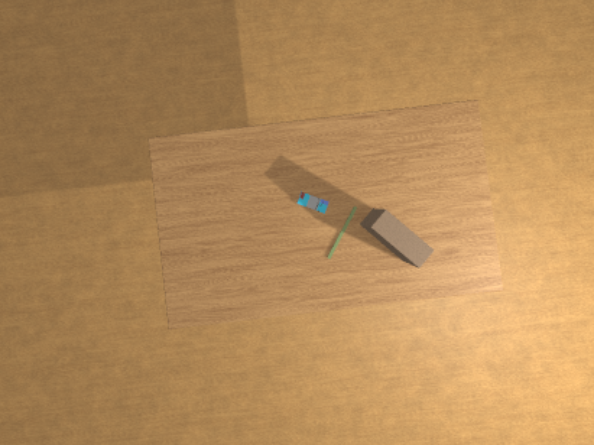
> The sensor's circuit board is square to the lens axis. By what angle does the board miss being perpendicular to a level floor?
85 deg.
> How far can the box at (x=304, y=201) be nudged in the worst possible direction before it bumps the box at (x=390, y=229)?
4 inches.
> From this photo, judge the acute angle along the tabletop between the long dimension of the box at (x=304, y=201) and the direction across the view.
20 deg.
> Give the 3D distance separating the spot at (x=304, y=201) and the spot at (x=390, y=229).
9 inches.
